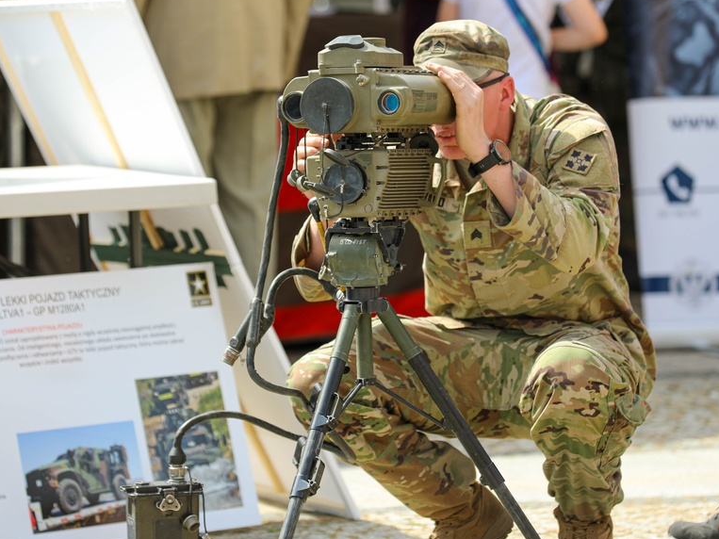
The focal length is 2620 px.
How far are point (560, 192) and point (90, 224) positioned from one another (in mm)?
2775

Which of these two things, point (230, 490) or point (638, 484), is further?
point (638, 484)

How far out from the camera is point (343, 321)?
4957mm

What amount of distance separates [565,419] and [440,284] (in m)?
1.01

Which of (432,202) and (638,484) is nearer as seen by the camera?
(432,202)

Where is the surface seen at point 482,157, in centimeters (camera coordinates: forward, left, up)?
(494, -23, 21)

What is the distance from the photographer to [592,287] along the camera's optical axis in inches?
231

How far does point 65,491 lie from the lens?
651 cm

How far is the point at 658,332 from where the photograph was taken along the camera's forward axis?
1253 cm

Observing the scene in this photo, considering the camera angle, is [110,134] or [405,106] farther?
[110,134]

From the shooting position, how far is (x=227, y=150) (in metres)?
10.1

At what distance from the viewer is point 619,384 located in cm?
525

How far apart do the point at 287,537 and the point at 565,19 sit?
22.9 feet

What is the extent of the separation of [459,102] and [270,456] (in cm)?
270

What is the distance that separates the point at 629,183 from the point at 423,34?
31.5ft

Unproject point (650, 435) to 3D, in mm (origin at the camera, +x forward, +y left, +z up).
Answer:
(9631, -1070, -611)

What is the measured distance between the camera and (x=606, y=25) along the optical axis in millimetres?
14242

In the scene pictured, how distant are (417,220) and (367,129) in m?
1.30

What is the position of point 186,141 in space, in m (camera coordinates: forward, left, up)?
(6.80, 0.45, 0.33)

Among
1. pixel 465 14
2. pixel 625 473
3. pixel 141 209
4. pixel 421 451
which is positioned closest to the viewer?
pixel 421 451

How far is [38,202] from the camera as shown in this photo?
6.41 m

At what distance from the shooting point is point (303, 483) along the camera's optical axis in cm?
473

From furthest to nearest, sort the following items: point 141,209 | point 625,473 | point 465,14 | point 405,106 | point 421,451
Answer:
1. point 465,14
2. point 625,473
3. point 141,209
4. point 421,451
5. point 405,106
